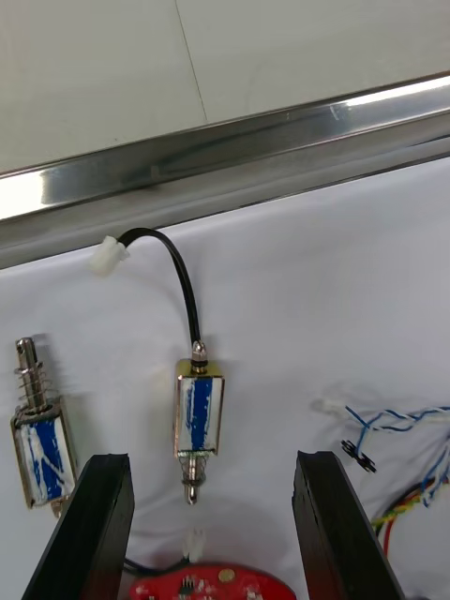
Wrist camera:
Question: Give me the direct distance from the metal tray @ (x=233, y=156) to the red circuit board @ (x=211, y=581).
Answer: 14.6 centimetres

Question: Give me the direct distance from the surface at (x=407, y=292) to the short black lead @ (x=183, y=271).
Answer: 9.2 centimetres

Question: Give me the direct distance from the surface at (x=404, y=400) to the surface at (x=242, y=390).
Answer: 7.3 centimetres

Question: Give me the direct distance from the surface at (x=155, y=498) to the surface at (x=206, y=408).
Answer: 4.5 centimetres

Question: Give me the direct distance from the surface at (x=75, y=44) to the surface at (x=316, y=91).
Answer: 8.5 centimetres

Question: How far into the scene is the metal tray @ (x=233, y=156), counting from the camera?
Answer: 10.2 centimetres

